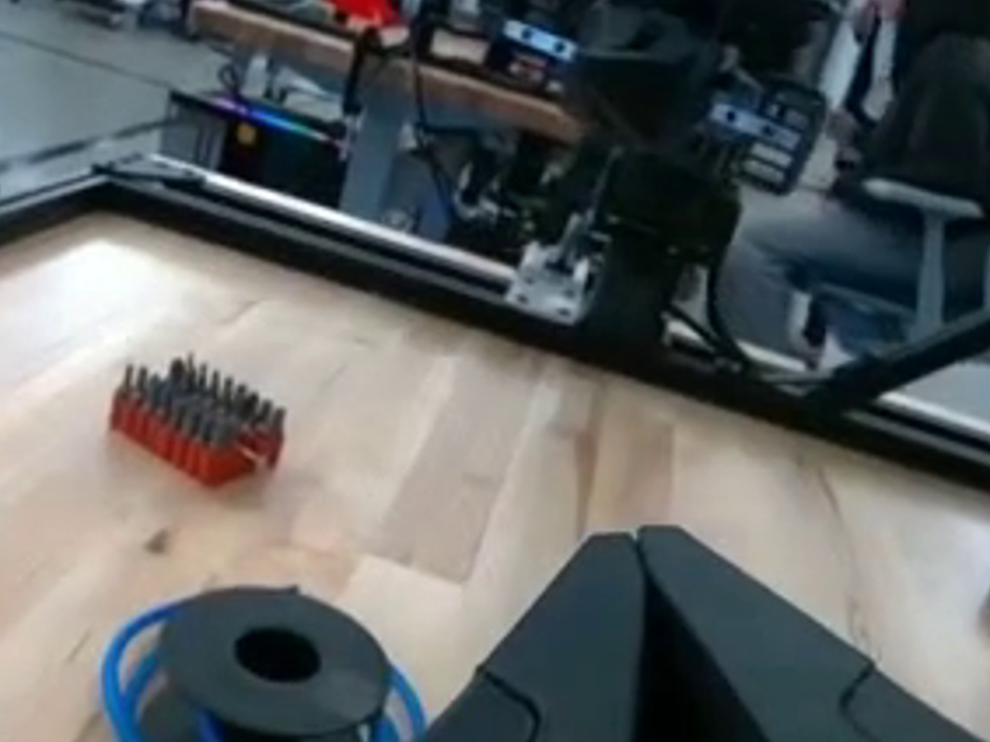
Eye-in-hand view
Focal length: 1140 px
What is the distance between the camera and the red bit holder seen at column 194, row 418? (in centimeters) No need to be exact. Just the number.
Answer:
47
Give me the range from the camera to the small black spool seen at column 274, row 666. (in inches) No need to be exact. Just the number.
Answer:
13
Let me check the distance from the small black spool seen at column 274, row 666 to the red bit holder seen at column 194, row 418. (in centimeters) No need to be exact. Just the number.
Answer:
17
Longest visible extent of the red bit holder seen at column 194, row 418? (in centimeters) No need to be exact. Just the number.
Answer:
7
